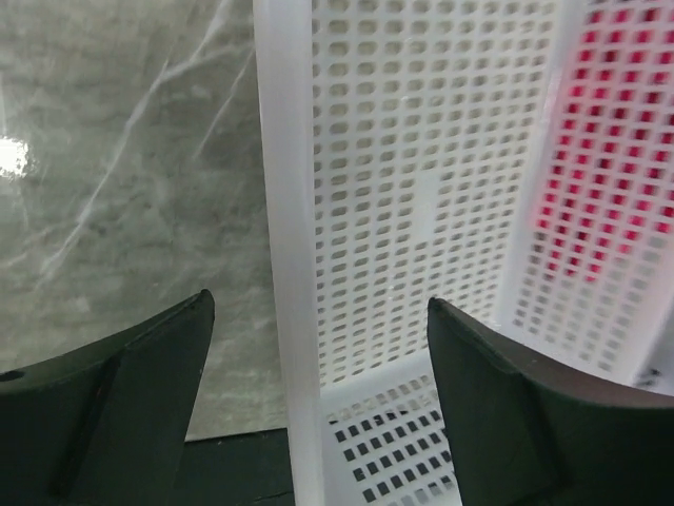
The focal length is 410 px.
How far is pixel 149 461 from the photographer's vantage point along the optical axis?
0.325 ft

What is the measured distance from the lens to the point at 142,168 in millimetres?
188

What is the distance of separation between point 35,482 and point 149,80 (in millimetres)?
159

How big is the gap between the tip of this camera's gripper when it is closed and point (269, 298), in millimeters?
109

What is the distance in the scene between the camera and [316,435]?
16.2 cm

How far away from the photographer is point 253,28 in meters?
0.184

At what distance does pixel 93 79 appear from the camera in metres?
0.166

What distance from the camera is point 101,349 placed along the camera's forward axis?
0.302 feet

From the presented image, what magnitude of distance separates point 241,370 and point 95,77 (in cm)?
18.3

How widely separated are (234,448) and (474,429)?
0.793 ft

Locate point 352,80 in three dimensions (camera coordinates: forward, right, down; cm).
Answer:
(21.5, 0.9, -9.2)

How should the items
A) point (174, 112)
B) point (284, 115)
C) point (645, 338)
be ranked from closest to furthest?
1. point (284, 115)
2. point (174, 112)
3. point (645, 338)

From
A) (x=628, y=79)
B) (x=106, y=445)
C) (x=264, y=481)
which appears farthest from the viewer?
(x=264, y=481)

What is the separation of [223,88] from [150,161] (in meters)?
0.048

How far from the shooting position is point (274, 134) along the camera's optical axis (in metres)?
0.106

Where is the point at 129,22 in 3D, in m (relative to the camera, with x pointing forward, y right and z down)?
(0.163, -0.083, -0.093)

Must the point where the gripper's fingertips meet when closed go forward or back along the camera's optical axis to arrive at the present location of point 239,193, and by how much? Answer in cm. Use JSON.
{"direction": "forward", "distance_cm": 6.6}

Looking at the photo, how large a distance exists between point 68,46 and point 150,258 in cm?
9.7

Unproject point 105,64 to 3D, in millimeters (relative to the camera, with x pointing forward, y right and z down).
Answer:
(165, -93, -77)

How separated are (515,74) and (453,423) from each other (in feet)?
0.780

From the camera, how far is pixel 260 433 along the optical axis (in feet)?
0.985

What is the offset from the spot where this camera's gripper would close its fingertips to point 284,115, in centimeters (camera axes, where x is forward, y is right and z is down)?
(-4.6, -0.7, -5.3)

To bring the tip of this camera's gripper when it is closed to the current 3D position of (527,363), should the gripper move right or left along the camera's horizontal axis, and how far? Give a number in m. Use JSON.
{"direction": "right", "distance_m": 0.046}

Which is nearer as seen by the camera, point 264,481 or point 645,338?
point 645,338

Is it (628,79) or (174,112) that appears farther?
(628,79)

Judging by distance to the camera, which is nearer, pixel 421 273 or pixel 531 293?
pixel 421 273

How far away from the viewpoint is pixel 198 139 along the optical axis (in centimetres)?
19.4
